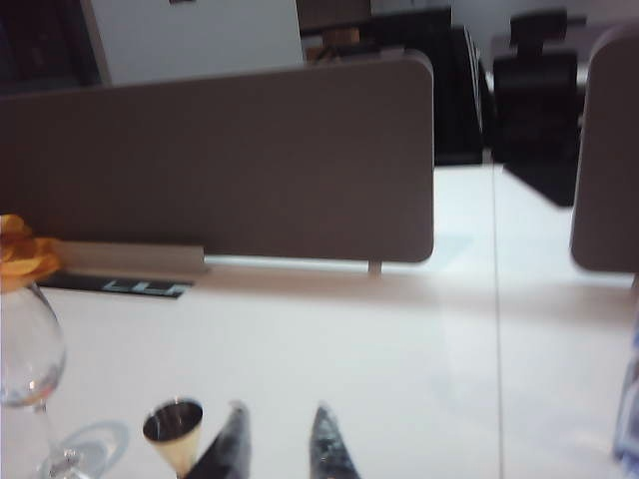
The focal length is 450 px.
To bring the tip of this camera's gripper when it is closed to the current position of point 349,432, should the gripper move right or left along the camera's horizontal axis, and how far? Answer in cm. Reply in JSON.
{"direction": "right", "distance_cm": 3.5}

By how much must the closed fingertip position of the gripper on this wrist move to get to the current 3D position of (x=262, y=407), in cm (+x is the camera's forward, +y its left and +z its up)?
(43.5, 6.5, -16.0)

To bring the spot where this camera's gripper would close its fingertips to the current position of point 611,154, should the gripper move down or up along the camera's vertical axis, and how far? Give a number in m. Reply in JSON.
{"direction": "up", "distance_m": 0.149}

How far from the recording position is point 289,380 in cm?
57.0

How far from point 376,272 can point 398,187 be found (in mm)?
177

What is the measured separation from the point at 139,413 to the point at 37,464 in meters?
0.109

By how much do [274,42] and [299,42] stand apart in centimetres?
14.7

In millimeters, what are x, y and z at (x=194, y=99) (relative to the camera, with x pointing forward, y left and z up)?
(758, 218, 231)

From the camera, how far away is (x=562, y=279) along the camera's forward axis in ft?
2.463

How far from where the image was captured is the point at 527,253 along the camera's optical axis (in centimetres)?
84.9

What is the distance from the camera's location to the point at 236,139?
2.518 feet

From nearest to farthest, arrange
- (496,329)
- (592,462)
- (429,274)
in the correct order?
(592,462) < (496,329) < (429,274)

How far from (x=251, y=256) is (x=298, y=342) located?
0.274 metres

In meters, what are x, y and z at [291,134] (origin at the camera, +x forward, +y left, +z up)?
(0.736, 0.055, 0.169)

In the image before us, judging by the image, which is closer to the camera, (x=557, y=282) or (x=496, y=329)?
(x=496, y=329)

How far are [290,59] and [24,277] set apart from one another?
2130 mm

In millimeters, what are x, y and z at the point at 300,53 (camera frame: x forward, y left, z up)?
(2679, 148, 1087)

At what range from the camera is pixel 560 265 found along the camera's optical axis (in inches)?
31.35

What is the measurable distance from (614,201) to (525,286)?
0.607ft

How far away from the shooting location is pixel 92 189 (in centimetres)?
90.2

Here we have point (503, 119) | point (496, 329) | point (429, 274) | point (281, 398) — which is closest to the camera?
point (281, 398)

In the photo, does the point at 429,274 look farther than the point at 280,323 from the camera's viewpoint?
Yes

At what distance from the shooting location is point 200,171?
2.675 feet

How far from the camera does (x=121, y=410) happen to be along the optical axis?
544mm

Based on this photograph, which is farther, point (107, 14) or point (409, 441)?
point (107, 14)

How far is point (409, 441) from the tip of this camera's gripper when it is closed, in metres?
0.421

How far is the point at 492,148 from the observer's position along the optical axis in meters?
2.358
